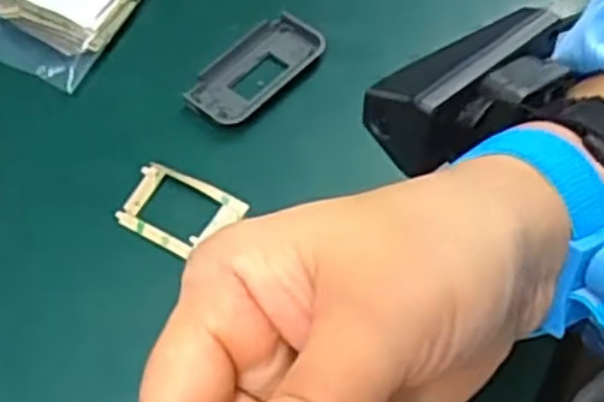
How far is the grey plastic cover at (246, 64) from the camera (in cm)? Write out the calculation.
Opposite edges: (201, 116), (309, 26)
Real size ≈ 7.3 cm
Size in pixels = sqrt((309 - 201)^2 + (116 - 26)^2) = 141 px
Focal length ≈ 790 px
Distance from the camera = focal length * real size / size in pixels = 790 * 7.3 / 141 = 40.9 cm
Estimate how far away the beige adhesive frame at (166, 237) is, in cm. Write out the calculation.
Opposite edges: (142, 165), (240, 220)
Real size ≈ 5.3 cm
Size in pixels = sqrt((240 - 142)^2 + (220 - 165)^2) = 112 px
Distance from the camera = focal length * real size / size in pixels = 790 * 5.3 / 112 = 37.4 cm
